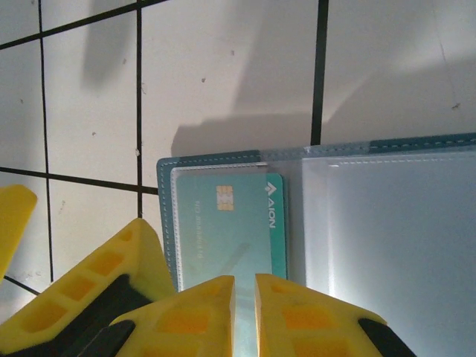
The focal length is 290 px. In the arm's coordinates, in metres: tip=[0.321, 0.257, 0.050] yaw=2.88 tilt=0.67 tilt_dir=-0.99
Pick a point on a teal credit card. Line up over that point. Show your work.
Teal credit card: pixel (230, 230)
Spot straight below the gripper: (285, 261)
Error right in the picture ≈ -0.028 m
Error up in the picture ≈ 0.010 m
Picture right, in the arm's axes = (cos(yaw), sin(yaw)) = (cos(2.88), sin(2.88)) = (-0.966, 0.259)
Picture up, in the arm's axes = (-sin(yaw), cos(yaw)) = (-0.259, -0.966)
Move = error right * picture right + error up * picture up = -0.028 * (-0.966, 0.259) + 0.010 * (-0.259, -0.966) = (0.024, -0.017) m
Goal = tip + move = (0.321, 0.257) + (0.024, -0.017) = (0.345, 0.240) m
Distance to move = sqrt(0.024^2 + (-0.017)^2) = 0.029 m
Lined up before the move (within 0.02 m)? 0.029 >= 0.02, so no
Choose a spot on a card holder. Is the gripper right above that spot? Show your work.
Card holder: pixel (165, 223)
Spot straight below the gripper: (285, 261)
Error right in the picture ≈ -0.070 m
Error up in the picture ≈ 0.010 m
Picture right, in the arm's axes = (cos(yaw), sin(yaw)) = (cos(2.88), sin(2.88)) = (-0.966, 0.259)
Picture up, in the arm's axes = (-sin(yaw), cos(yaw)) = (-0.259, -0.966)
Move = error right * picture right + error up * picture up = -0.070 * (-0.966, 0.259) + 0.010 * (-0.259, -0.966) = (0.065, -0.028) m
Goal = tip + move = (0.321, 0.257) + (0.065, -0.028) = (0.386, 0.229) m
Distance to move = sqrt(0.065^2 + (-0.028)^2) = 0.071 m
Lined up (within 0.02 m)? 0.071 >= 0.02, so no
